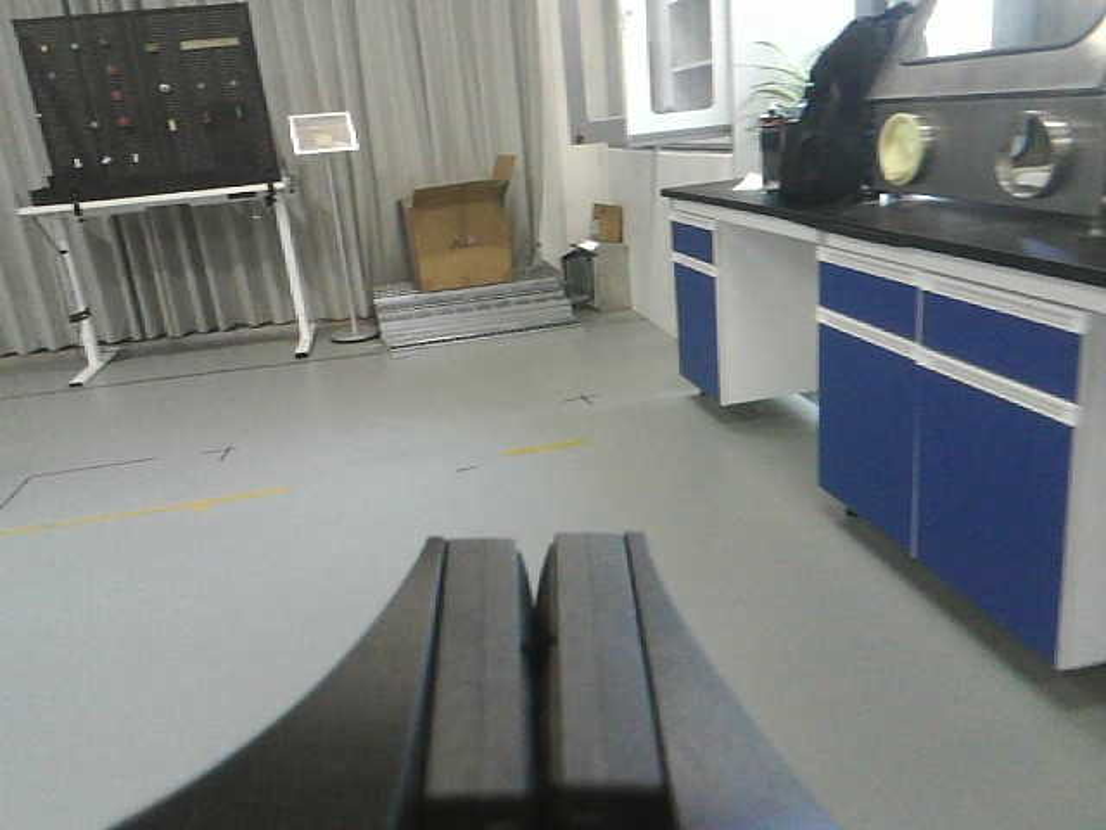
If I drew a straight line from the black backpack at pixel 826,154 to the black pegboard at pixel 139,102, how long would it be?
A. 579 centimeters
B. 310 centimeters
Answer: B.
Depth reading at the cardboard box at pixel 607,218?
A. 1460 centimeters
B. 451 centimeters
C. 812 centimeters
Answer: B.
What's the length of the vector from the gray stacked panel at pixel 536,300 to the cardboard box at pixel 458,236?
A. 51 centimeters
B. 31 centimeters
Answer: A.
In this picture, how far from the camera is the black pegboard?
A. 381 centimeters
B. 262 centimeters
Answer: A.
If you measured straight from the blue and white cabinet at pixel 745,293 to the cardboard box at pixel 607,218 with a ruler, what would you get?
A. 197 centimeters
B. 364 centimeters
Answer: A.
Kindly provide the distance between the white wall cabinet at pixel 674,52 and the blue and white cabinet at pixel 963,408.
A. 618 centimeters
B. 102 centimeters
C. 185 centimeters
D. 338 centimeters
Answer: C.
